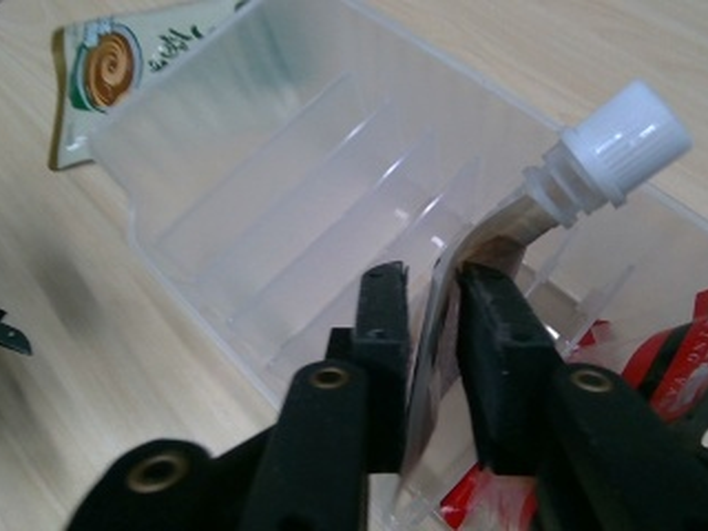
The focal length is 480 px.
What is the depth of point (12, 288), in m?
0.279
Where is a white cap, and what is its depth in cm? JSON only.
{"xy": [611, 151], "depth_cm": 9.7}
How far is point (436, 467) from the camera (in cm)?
21.6
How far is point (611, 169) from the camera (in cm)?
9.7
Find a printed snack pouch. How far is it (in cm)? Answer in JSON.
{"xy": [113, 49], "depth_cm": 31.8}
